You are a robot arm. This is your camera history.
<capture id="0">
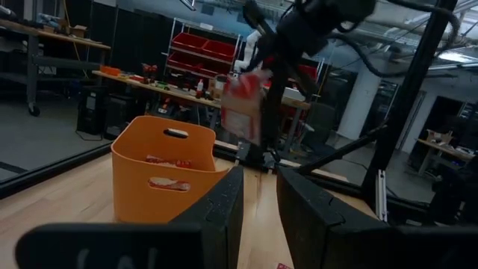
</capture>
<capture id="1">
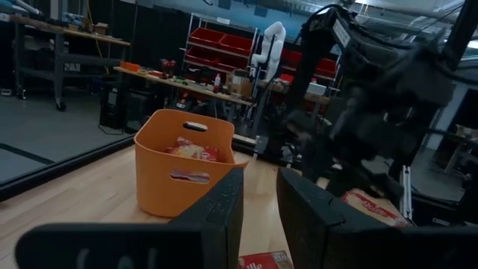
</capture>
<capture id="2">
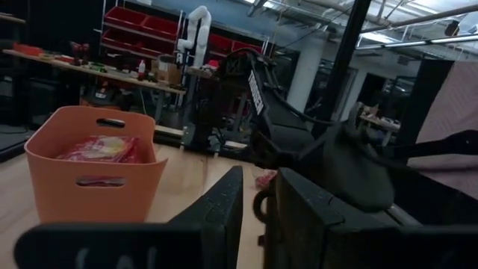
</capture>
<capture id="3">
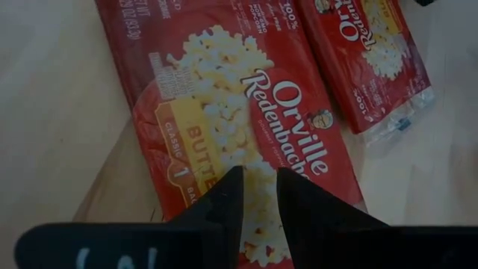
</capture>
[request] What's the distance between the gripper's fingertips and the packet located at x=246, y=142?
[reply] The fingertips are 1.9 cm from the packet located at x=246, y=142.
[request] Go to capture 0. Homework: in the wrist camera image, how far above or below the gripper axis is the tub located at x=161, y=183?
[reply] Roughly 13.9 cm down.
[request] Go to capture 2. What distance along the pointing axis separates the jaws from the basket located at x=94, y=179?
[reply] The basket located at x=94, y=179 is 19.8 cm ahead.
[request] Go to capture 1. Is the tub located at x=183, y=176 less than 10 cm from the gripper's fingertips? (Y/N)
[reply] N.
